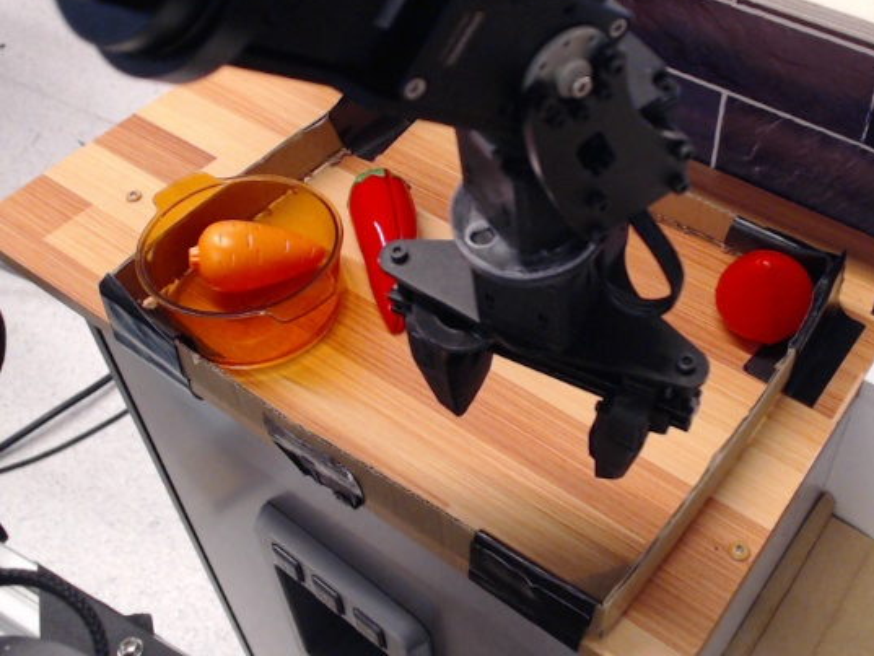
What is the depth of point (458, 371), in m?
0.321
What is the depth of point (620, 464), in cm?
30.7
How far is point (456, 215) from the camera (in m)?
0.246
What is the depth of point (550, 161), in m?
0.196
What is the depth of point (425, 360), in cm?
31.1
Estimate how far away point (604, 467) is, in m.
0.316
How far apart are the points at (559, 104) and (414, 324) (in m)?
0.130
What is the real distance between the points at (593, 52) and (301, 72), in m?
0.056
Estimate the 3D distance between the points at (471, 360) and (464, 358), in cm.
0.7
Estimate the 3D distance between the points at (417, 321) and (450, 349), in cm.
1.3
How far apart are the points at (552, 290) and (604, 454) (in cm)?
8.0
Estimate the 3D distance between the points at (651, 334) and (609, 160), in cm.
7.9
